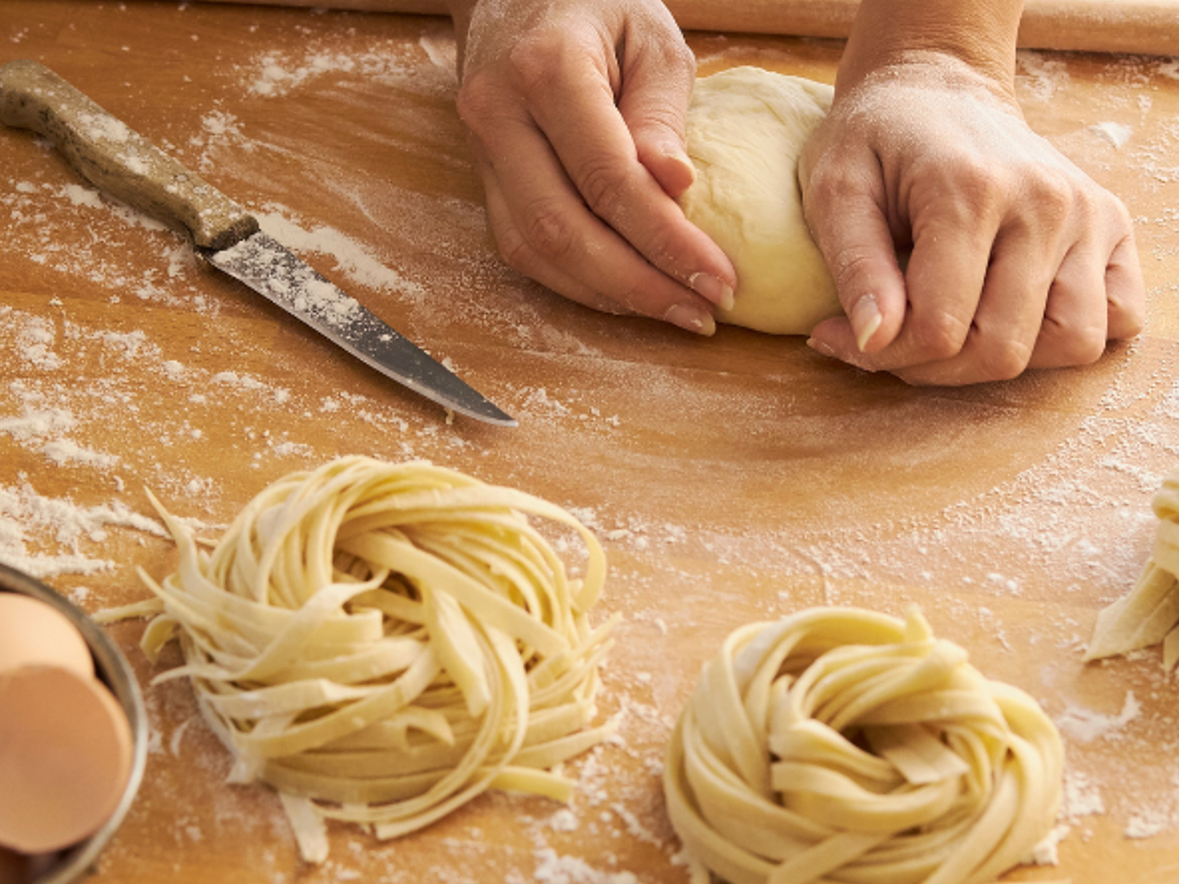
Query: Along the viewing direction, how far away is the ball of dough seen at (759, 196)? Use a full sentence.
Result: Measured from the camera, the ball of dough seen at (759, 196) is 639 mm away.
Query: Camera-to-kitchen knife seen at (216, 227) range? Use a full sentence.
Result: Along the camera's viewing axis, the kitchen knife seen at (216, 227) is 632 mm out.
